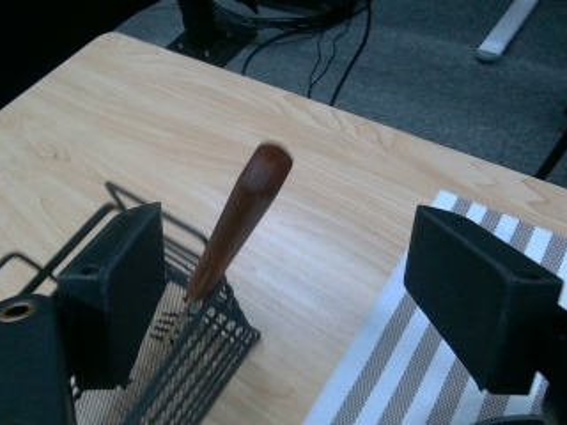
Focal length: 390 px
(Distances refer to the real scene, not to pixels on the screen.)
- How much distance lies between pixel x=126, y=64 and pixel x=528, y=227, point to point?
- Going straight from pixel x=126, y=64 to pixel x=528, y=227 covers 46.9 centimetres.
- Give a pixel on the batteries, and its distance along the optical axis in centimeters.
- The camera can't see the batteries from here.
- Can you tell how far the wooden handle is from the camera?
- The range from the camera to the wooden handle is 9.9 centimetres.
